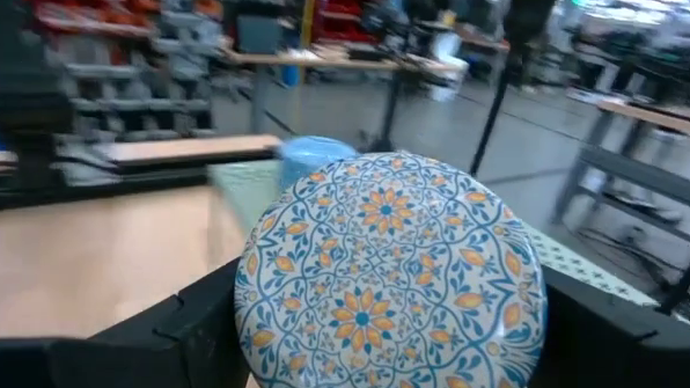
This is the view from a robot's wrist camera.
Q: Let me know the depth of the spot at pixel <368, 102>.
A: 15.2 feet
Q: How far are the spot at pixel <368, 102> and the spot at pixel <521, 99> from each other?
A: 8.9 feet
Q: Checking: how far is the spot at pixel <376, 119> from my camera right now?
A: 13.2 feet
